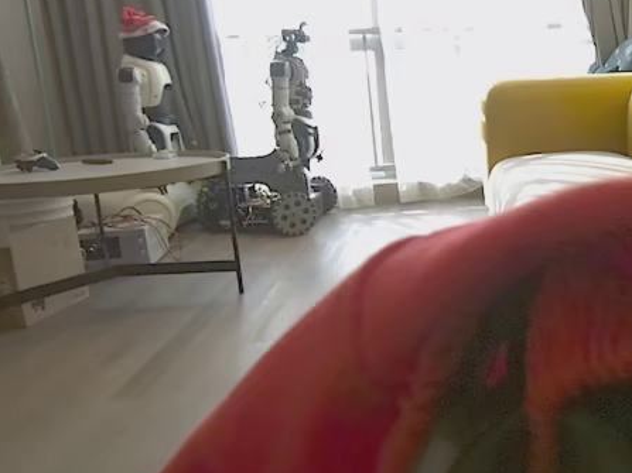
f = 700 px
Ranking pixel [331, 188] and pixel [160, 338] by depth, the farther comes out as pixel [331, 188].
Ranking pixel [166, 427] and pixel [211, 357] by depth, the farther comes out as pixel [211, 357].
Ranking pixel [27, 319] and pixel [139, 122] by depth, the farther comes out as pixel [139, 122].
